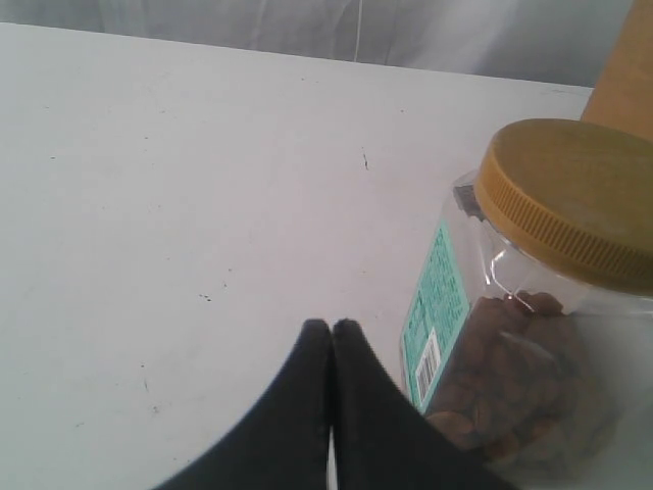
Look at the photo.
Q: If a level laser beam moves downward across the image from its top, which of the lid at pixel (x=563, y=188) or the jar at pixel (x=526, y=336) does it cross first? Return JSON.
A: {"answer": "the lid"}
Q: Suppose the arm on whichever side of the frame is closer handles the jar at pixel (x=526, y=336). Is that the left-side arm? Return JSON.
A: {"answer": "no"}
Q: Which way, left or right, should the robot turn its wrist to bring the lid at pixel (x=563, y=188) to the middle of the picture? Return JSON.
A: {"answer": "right"}
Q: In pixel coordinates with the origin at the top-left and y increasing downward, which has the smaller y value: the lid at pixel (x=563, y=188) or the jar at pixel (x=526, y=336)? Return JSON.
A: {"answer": "the lid"}
